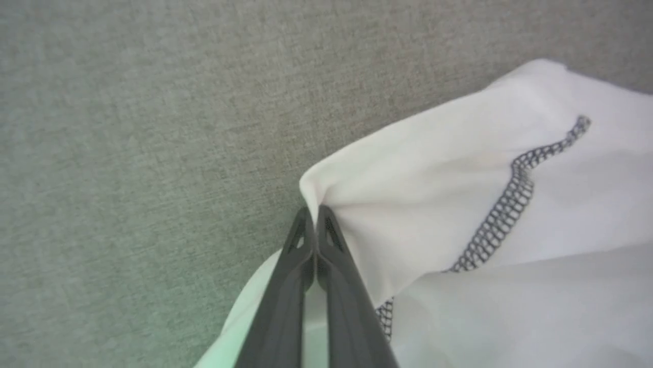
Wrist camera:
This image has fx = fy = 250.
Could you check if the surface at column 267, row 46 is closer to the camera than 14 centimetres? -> yep
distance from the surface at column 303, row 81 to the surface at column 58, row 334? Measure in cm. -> ~13.3 centimetres
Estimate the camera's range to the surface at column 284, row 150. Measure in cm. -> ~9.3 centimetres
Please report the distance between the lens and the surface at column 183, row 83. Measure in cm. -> ~8.9 centimetres
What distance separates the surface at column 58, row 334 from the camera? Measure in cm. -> ~8.7 centimetres
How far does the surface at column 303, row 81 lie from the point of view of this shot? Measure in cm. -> ~9.3 centimetres
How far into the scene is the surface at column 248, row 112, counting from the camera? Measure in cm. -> ~9.1 centimetres
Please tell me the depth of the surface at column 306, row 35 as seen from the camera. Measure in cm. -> ~9.4 centimetres
